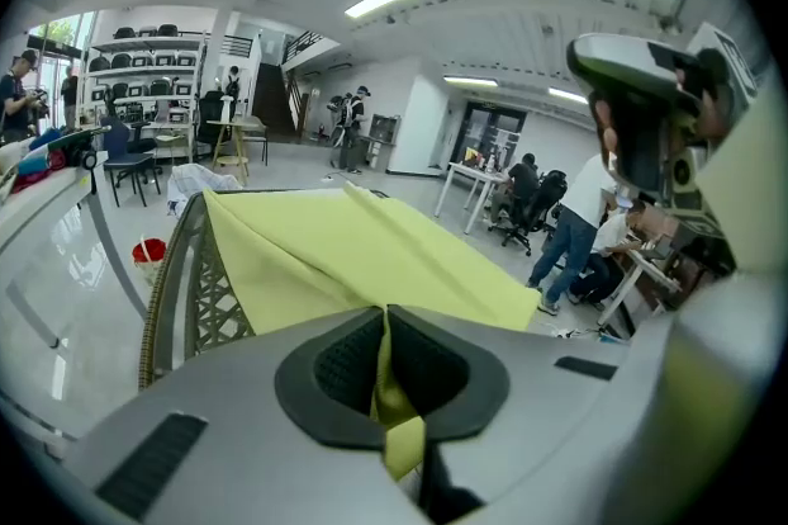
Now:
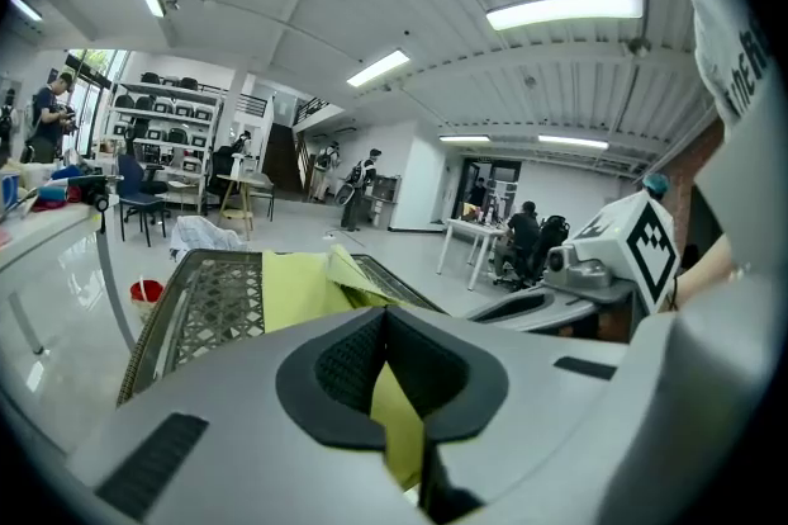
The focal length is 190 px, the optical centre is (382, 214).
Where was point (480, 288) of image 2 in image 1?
[476, 233]
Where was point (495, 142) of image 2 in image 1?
[503, 88]
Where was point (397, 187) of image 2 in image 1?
[396, 128]
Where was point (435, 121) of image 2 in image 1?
[440, 59]
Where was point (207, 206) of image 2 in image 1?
[198, 156]
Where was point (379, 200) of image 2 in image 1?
[377, 142]
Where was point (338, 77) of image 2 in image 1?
[334, 9]
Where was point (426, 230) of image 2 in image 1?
[424, 174]
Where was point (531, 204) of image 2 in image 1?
[531, 157]
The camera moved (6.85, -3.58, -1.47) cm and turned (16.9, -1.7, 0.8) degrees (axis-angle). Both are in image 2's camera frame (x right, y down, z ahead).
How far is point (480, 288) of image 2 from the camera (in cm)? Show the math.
Match in image 1: (476, 233)
Lens distortion: too large to triangulate
Estimated depth ≈ 219.5 cm
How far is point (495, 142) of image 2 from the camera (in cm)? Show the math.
Match in image 1: (503, 88)
Lens distortion: too large to triangulate
Estimated depth ≈ 396.2 cm
